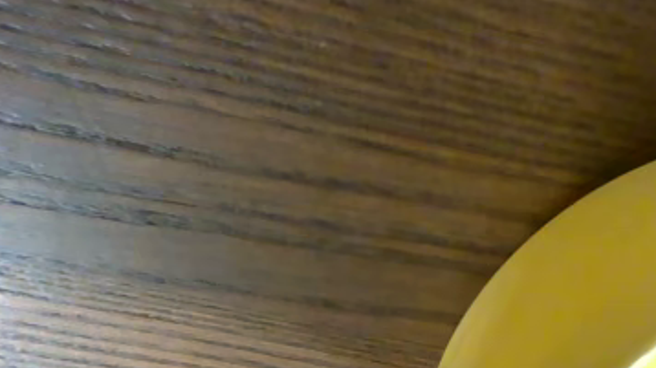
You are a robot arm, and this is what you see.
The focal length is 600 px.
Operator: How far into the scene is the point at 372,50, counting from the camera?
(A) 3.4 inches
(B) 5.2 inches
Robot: A
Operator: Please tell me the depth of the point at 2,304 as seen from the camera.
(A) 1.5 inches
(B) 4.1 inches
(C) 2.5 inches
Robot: B
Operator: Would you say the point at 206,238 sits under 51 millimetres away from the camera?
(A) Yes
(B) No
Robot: B
